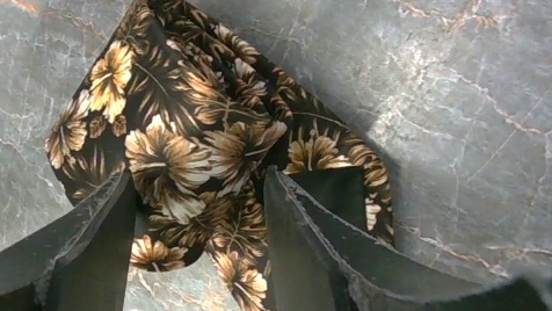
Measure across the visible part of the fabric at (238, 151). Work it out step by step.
Real size ~ 7.8 cm
Opposite edges: (145, 268), (295, 81)
Size in the image = sqrt((295 - 145)**2 + (268 - 81)**2) = 240 px
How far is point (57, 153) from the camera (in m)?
0.176
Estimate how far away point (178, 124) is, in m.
0.142
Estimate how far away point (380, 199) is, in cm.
15.6
